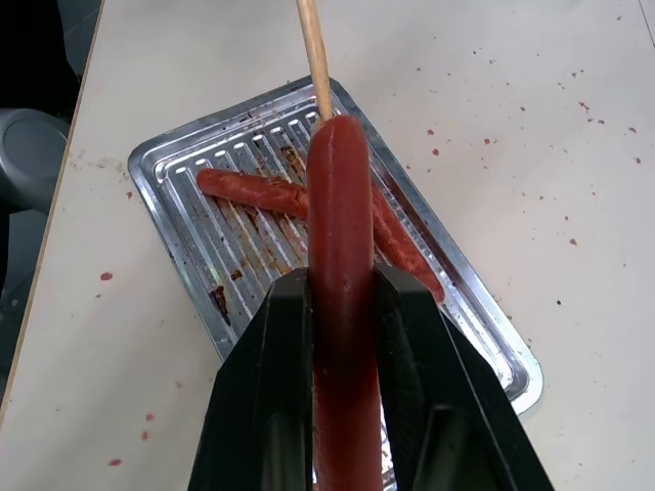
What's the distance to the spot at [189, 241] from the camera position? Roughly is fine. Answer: 21 centimetres, roughly.
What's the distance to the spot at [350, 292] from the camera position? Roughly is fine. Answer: 9 centimetres, roughly.
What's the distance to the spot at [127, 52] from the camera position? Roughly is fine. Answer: 25 centimetres, roughly.
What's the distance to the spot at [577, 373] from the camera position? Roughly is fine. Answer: 20 centimetres, roughly.
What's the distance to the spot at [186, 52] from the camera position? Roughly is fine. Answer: 26 centimetres, roughly.
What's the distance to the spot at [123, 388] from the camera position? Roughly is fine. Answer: 19 centimetres, roughly.
